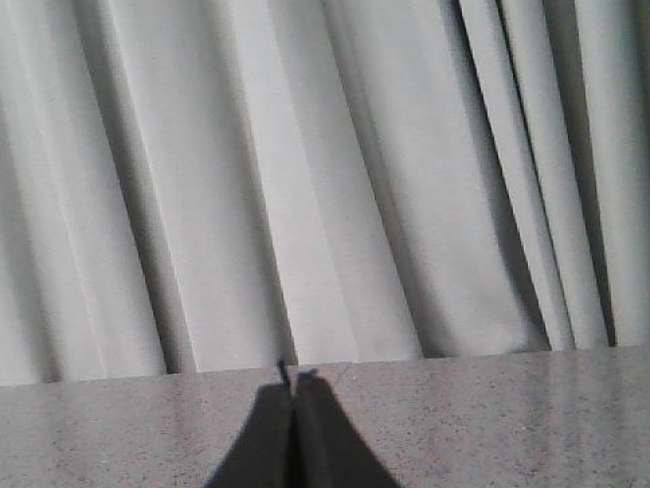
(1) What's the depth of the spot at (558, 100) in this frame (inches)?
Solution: approximately 22.5 in
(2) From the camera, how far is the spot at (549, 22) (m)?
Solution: approximately 0.577 m
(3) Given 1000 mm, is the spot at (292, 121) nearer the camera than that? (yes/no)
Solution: yes
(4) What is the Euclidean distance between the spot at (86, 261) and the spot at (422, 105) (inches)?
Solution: approximately 15.3 in
